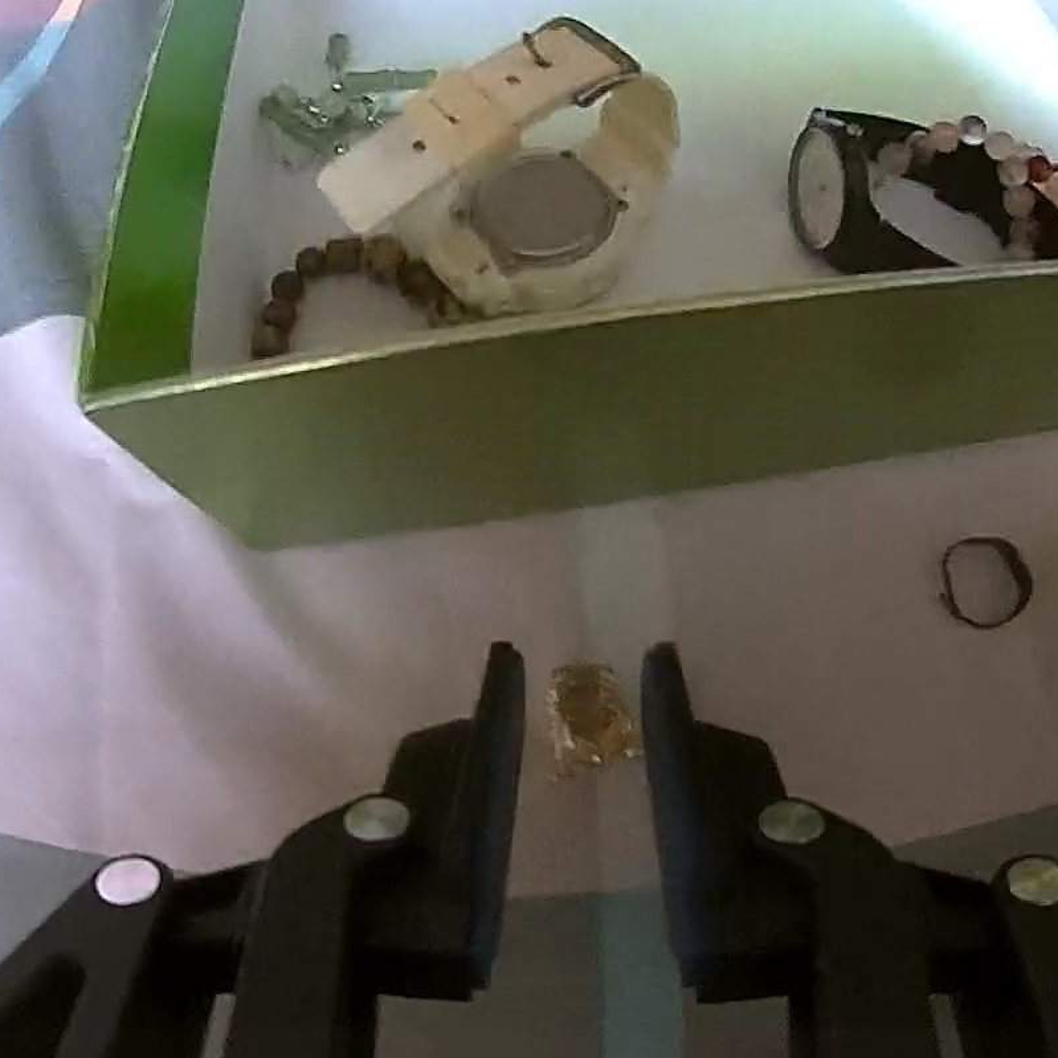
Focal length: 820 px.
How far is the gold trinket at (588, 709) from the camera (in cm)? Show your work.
Physical size ~ 2.0 cm
Opposite edges: (578, 661), (600, 766)
Size in the image = sqrt((600 - 578)**2 + (766 - 661)**2) = 107 px
Distance from the camera = focal length * physical size / size in the image = 820 * 2.0 / 107 = 15.3 cm
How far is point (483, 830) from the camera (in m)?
0.081
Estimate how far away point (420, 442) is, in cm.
12.4
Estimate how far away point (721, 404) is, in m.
0.128
